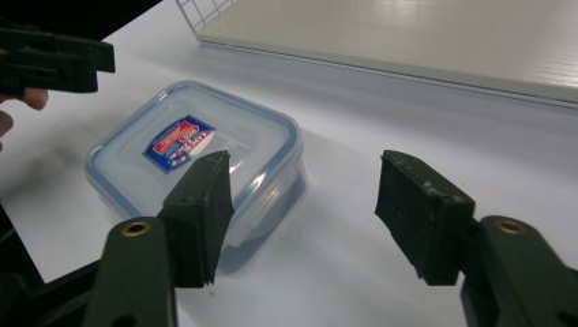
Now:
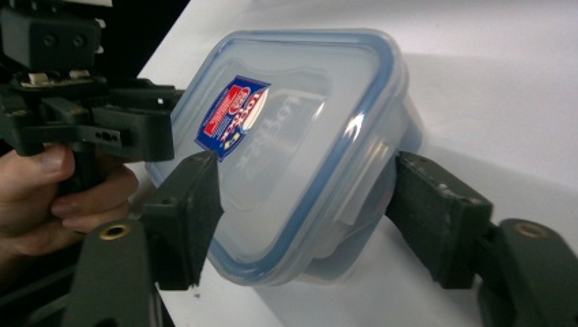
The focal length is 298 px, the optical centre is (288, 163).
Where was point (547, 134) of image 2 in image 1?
[367, 197]
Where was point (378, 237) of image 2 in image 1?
[266, 248]
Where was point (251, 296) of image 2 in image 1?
hidden
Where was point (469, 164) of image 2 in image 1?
[328, 207]
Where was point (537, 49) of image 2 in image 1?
[372, 149]
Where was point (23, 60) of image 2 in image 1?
out of view
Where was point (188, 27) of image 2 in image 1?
[124, 47]
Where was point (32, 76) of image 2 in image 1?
out of view
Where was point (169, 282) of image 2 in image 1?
on the gripper
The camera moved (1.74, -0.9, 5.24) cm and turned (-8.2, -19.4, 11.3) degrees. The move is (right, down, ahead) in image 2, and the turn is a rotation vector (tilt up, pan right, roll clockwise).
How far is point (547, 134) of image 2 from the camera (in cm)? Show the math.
Match in image 1: (367, 197)
Lens distortion: small
With the camera's turn undone = (367, 197) rotated by (8.2, 19.4, -11.3) degrees = (492, 126)
Disparity in x = 492 - 547 = -55 px
Pixels from centre = 492 - 288 = 204 px
Depth = (focal length * move right - pixels from centre * move ahead) / disparity = (298 * 1.74 - 204 * 5.24) / (-55) = (518.52 - 1068.96) / (-55) = -550.44 / (-55) = 10.0 cm
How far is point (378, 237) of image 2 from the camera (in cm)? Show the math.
Match in image 1: (266, 248)
Lens distortion: small
With the camera's turn undone = (266, 248) rotated by (8.2, 19.4, -11.3) degrees = (381, 198)
Disparity in y = 198 - 237 = -39 px
Pixels from centre = 198 - 163 = 35 px
Depth = (focal length * move down - pixels from centre * move ahead) / disparity = (298 * (-0.9) - 35 * 5.24) / (-39) = (-268.2 - 183.4) / (-39) = -451.6 / (-39) = 11.6 cm
